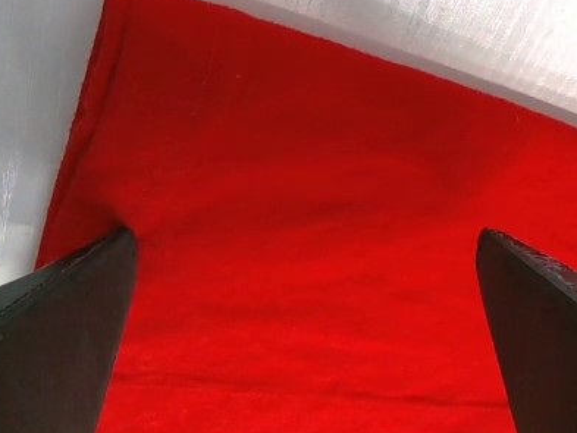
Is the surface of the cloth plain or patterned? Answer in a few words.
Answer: Plain, with slight creases
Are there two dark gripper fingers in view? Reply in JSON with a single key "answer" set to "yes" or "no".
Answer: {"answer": "yes"}
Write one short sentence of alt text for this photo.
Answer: A gripper's dark fingers hover over a piece of red fabric on a pale, shiny surface.
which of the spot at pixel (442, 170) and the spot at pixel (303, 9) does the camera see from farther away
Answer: spot at pixel (442, 170)
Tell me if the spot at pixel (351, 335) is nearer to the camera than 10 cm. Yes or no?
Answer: No
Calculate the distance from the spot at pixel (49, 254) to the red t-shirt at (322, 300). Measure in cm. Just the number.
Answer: 8.1
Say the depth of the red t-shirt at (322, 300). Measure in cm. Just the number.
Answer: 18.3
